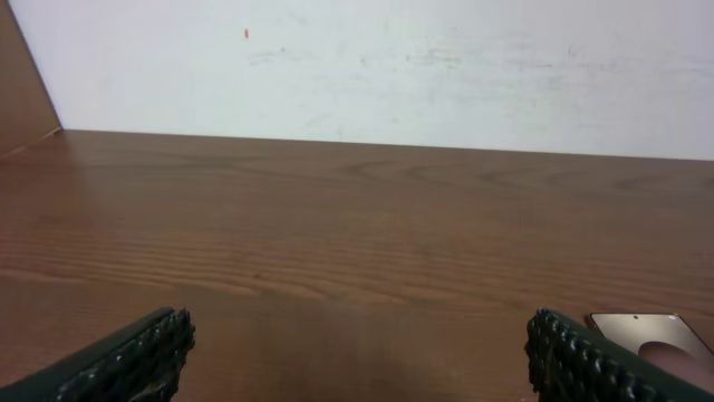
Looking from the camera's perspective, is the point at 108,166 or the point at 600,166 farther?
the point at 600,166

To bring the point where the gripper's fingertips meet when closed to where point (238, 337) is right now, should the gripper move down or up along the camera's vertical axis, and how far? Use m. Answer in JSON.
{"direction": "down", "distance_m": 0.073}

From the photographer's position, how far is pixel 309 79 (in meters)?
0.57

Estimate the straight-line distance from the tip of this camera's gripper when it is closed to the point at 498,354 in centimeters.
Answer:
22.9

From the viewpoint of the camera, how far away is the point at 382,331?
29.5cm

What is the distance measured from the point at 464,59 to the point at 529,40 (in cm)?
9.4

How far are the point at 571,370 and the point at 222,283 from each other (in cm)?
31.0

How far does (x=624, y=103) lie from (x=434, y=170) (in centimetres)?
31.9

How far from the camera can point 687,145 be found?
58.6cm

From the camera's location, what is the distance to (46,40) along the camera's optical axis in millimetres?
561

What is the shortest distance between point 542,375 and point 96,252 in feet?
1.36

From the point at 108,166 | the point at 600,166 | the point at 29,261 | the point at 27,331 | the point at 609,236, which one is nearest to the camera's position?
the point at 27,331

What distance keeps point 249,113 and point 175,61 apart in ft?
0.44

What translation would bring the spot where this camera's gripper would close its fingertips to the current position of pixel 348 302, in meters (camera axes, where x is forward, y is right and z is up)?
(0.224, -0.009, -0.054)

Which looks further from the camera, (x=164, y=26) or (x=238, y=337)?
(x=164, y=26)

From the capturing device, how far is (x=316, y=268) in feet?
1.16

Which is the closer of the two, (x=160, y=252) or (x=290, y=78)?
(x=160, y=252)

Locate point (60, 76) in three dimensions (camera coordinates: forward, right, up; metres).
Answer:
(0.587, -0.490, 0.205)

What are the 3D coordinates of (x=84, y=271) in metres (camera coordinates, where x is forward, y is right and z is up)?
(0.340, -0.262, -0.066)

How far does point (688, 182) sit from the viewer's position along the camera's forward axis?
21.16 inches

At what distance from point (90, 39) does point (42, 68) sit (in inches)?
4.17

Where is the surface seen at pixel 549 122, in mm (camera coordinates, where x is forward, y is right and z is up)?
(579, 305, 128)

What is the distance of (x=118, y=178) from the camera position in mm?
492

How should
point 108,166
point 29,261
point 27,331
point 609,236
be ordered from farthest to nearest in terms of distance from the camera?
point 108,166, point 609,236, point 29,261, point 27,331

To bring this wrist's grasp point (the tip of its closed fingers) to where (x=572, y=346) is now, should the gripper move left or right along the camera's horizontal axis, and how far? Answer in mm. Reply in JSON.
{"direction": "right", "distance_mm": 48}

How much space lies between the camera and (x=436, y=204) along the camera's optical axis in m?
0.46

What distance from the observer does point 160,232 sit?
15.54 inches
